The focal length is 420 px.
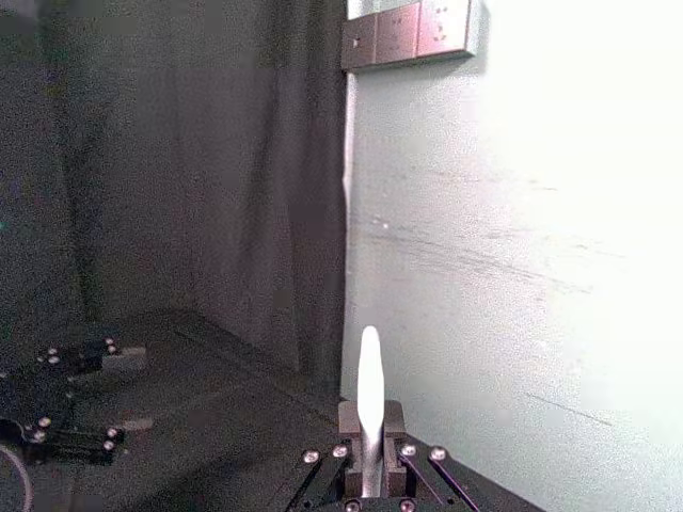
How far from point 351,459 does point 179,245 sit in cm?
71.8

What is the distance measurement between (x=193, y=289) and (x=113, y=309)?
0.14m

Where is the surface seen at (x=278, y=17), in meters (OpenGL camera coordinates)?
(-0.113, 0.429, -0.748)

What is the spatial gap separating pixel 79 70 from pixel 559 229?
74.3cm

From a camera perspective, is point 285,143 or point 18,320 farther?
point 285,143

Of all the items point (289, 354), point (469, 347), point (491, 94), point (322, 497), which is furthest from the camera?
point (289, 354)

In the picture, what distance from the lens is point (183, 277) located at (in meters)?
0.80

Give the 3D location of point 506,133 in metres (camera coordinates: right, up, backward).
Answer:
(0.252, 0.188, -0.638)

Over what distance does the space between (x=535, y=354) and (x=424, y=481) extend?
0.61 meters

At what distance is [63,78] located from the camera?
607mm

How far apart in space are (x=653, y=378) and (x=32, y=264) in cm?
91.2

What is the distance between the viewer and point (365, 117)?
818 millimetres

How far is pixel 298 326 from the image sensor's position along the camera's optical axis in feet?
2.91

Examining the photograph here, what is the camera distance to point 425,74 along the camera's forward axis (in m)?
0.72

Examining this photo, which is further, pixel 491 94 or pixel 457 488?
pixel 491 94

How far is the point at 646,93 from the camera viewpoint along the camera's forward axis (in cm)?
51.7

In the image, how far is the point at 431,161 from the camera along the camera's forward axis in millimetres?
732

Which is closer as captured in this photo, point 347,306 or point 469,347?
point 469,347

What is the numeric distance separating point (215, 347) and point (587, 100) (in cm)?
64.6

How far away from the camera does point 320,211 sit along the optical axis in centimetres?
84.1

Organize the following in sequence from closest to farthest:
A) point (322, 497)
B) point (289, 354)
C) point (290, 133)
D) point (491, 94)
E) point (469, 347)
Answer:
point (322, 497) → point (491, 94) → point (469, 347) → point (290, 133) → point (289, 354)

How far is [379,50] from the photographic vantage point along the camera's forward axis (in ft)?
2.39

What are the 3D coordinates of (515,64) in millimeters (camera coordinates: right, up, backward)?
(258, 284, -615)
